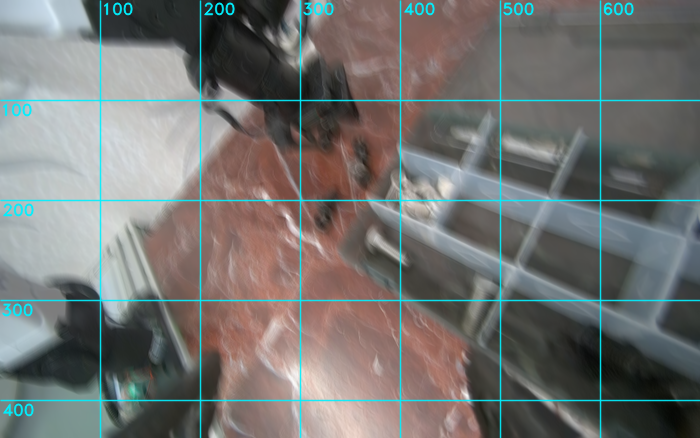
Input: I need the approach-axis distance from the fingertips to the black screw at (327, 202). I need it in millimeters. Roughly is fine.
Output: 260
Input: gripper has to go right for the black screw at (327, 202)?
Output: no
